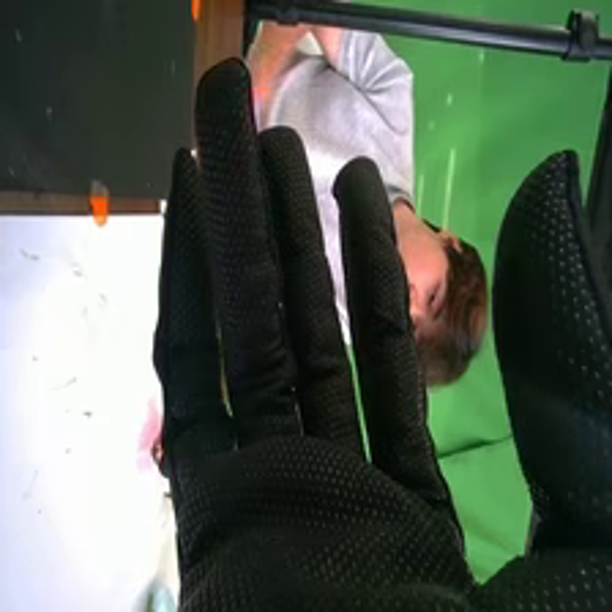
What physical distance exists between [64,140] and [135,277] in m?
0.089

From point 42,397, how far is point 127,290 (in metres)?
0.080

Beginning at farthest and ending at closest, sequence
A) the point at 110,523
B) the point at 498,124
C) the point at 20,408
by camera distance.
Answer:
the point at 498,124 → the point at 110,523 → the point at 20,408

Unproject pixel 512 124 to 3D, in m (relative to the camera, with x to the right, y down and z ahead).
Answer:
(0.737, -0.366, 1.109)

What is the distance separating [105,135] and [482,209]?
1.221 meters

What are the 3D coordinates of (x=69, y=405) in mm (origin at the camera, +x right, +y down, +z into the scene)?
(-170, 41, 217)

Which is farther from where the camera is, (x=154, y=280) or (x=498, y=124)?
(x=498, y=124)

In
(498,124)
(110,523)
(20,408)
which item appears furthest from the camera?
(498,124)

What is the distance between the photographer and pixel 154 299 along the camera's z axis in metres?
0.302

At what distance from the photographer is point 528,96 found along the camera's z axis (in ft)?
3.589

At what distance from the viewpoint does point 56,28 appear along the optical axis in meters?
0.188

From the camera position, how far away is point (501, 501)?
1403mm

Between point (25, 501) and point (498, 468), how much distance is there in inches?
63.46

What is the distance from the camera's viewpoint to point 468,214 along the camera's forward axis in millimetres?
1163

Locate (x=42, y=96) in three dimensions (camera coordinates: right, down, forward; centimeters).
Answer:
(-16.0, -7.0, 18.3)

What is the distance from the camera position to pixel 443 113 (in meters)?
1.178

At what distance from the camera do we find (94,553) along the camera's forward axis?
0.251 meters

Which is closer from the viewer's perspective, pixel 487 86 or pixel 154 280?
pixel 154 280

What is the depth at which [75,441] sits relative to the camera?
224mm

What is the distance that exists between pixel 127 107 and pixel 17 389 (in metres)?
0.138

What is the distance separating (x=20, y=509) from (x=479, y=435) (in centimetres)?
153.7

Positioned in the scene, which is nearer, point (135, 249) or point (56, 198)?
point (56, 198)

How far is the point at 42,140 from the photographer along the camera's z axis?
18.5 cm
